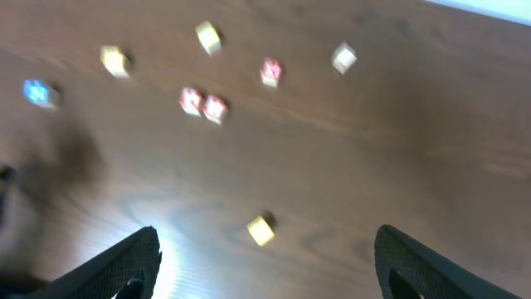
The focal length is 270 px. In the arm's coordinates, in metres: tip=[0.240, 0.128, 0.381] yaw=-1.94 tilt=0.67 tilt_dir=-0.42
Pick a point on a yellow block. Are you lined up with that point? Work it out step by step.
Yellow block: at (260, 231)
Going straight down, the gripper lands at: (254, 220)
Offset right in the image ≈ 0.011 m
Offset up in the image ≈ -0.017 m
Image right, in the arm's axes = (cos(yaw), sin(yaw)) = (cos(-1.94), sin(-1.94)) = (-0.361, -0.933)
Image up, in the arm's axes = (-sin(yaw), cos(yaw)) = (0.933, -0.361)
Move = offset right × image right + offset up × image up = 0.011 × (-0.361, -0.933) + (-0.017) × (0.933, -0.361) = (-0.020, -0.004) m
Goal = tip + move = (0.240, 0.128) + (-0.020, -0.004) = (0.220, 0.124) m
Length of the move = √((-0.020)² + (-0.004)²) = 0.02040 m
Lined up (within 0.02 m)? 0.02040 ≥ 0.02, so no
